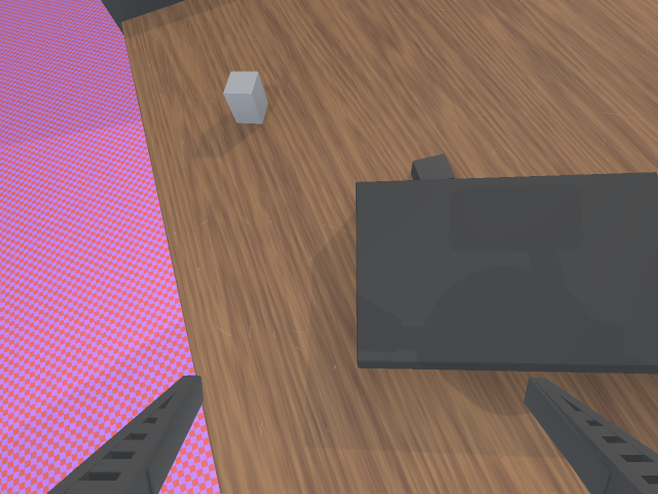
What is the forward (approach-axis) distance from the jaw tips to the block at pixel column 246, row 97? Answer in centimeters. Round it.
27
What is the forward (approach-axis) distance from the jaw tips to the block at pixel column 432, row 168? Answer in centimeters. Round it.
22
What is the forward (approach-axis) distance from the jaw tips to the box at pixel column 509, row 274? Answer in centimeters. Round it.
13
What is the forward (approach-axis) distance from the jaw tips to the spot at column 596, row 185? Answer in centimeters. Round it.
16
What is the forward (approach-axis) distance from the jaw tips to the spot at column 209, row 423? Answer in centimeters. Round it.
12
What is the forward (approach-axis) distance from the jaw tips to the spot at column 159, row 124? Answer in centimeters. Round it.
31
